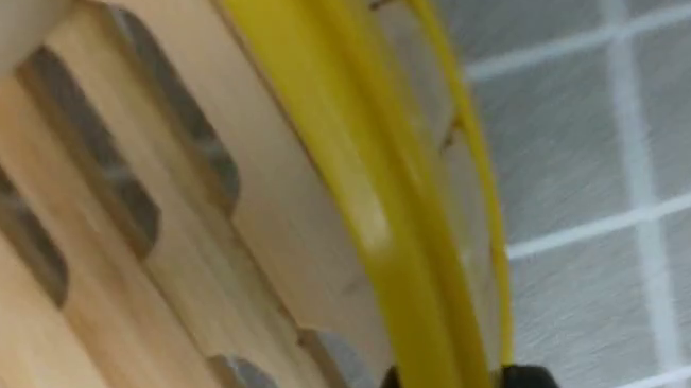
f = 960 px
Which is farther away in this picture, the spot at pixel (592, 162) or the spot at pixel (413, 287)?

spot at pixel (592, 162)

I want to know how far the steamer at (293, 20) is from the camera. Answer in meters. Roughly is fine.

0.08

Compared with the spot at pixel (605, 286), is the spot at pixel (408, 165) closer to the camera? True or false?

true

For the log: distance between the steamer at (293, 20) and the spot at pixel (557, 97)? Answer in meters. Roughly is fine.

0.12

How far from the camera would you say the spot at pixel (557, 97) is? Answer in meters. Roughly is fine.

0.19

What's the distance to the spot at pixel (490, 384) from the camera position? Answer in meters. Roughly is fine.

0.09

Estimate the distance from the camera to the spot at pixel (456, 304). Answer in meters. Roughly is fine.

0.08

